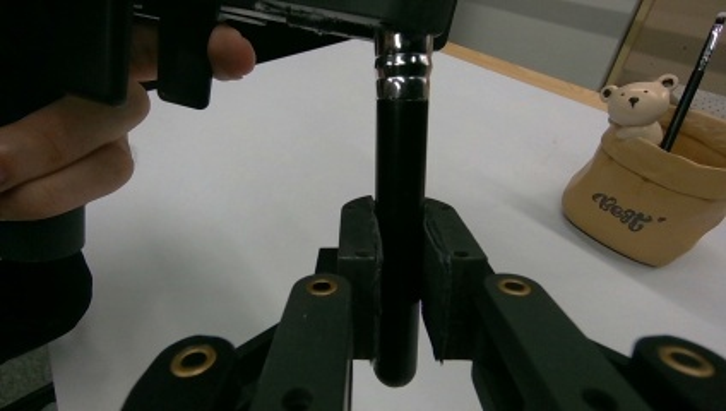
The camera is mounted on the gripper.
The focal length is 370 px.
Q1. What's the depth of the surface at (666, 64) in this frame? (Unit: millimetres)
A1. 1170 mm.

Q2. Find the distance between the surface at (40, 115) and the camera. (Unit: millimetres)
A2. 99 mm.

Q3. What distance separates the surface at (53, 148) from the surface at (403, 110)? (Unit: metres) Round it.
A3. 0.10 m.

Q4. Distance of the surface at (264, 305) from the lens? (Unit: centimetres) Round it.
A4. 21 cm.

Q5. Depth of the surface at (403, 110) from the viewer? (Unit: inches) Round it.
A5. 3 in.

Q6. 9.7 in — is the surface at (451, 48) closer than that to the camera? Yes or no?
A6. No.

